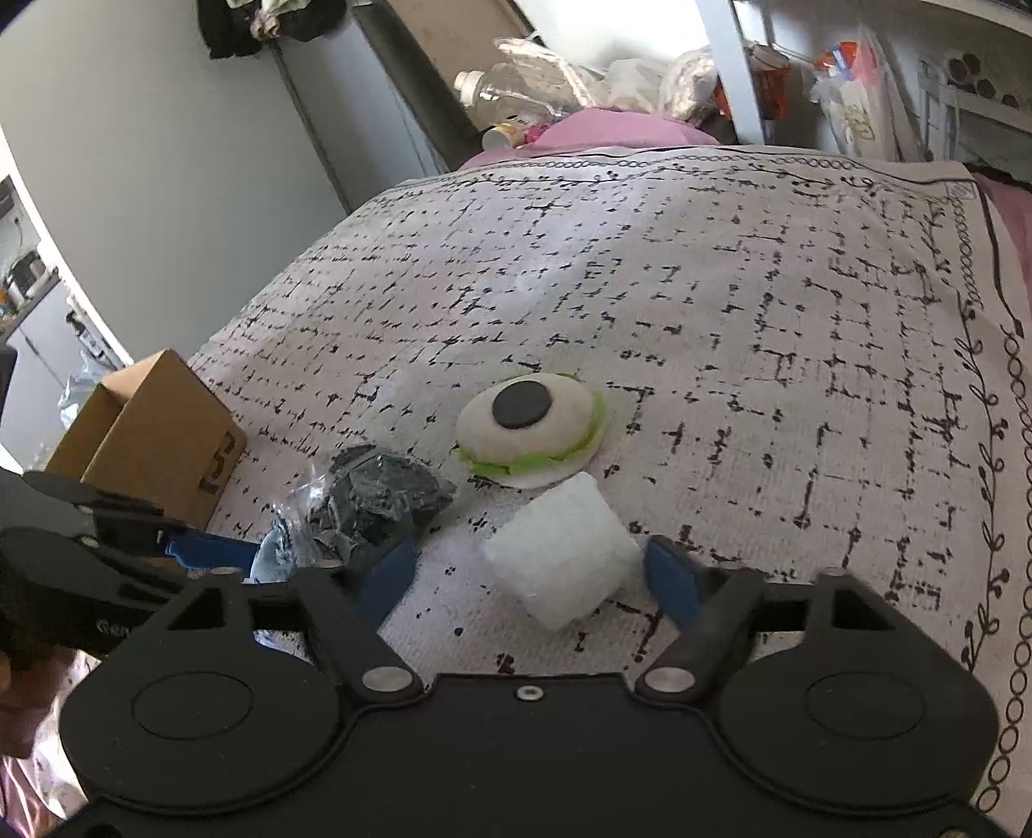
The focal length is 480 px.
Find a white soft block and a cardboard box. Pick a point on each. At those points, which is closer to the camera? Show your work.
White soft block: pixel (564, 551), depth ≈ 14.8 cm
Cardboard box: pixel (152, 434), depth ≈ 23.6 cm
Depths: 14.8 < 23.6
Closer to the camera: white soft block
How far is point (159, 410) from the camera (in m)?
0.244
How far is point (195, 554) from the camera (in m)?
0.179
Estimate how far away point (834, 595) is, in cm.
7.2
